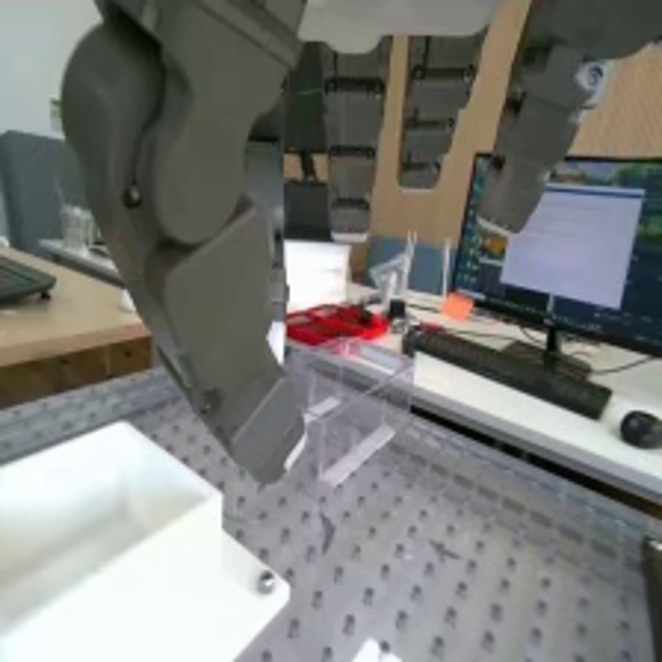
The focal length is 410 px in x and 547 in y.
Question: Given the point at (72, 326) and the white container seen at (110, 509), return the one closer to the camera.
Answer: the white container seen at (110, 509)

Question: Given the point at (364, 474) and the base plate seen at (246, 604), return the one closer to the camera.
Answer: the base plate seen at (246, 604)

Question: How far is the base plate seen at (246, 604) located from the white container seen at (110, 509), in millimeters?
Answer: approximately 109 mm

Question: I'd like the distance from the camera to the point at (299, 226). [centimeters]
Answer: approximately 133.8 cm

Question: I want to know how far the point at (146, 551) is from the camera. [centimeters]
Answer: approximately 19.3 cm

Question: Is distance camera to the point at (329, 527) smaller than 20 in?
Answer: yes

